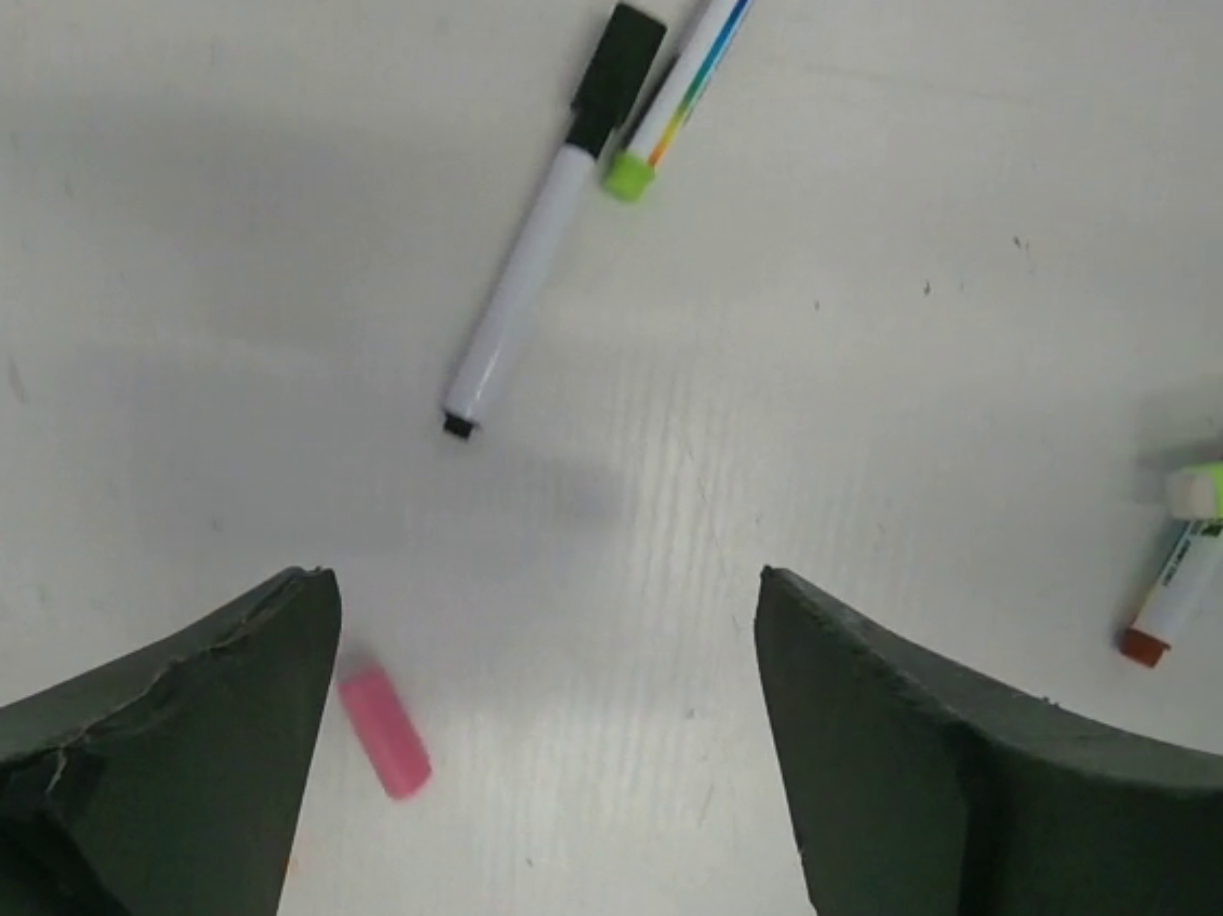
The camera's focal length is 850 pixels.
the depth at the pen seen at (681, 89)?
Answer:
19.1 cm.
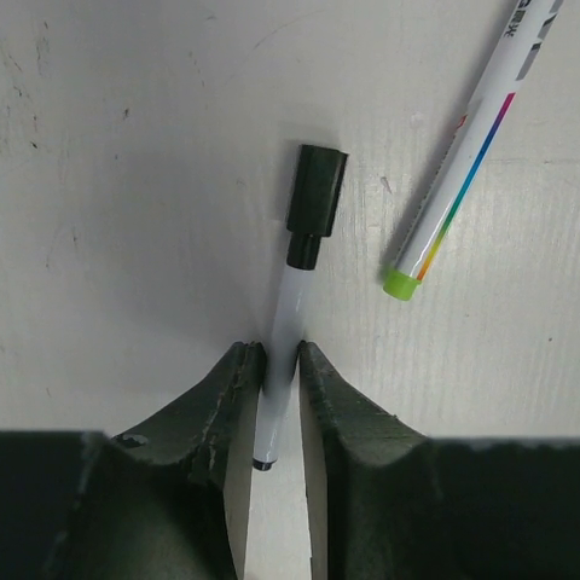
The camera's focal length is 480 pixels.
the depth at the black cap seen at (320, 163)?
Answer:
12.7 cm.
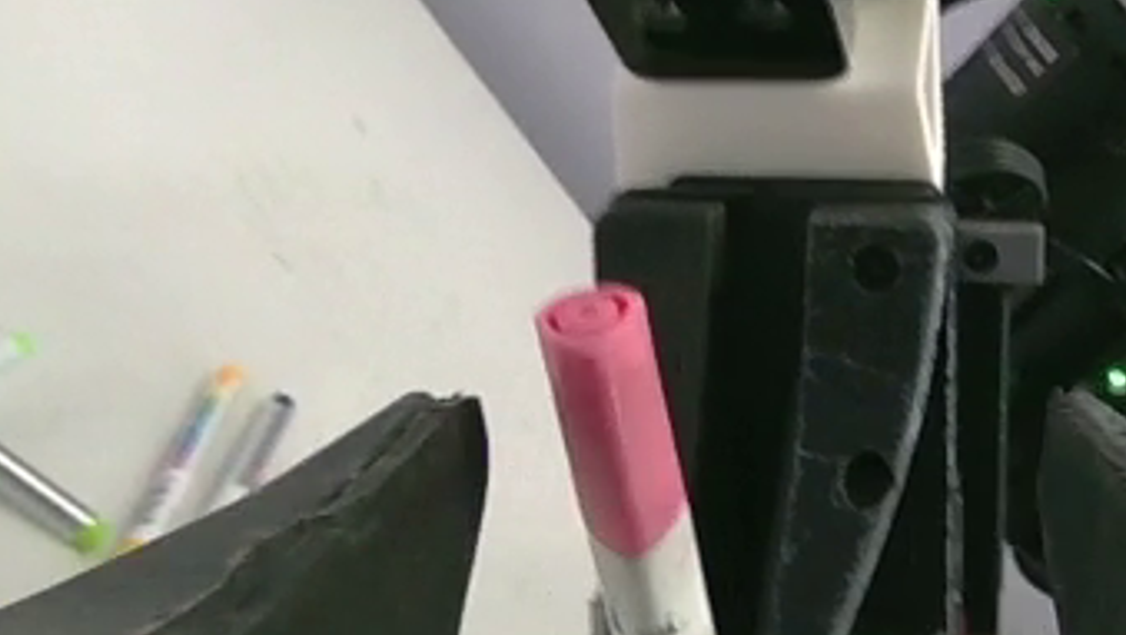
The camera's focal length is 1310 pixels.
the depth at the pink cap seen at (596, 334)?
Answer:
13.5 cm.
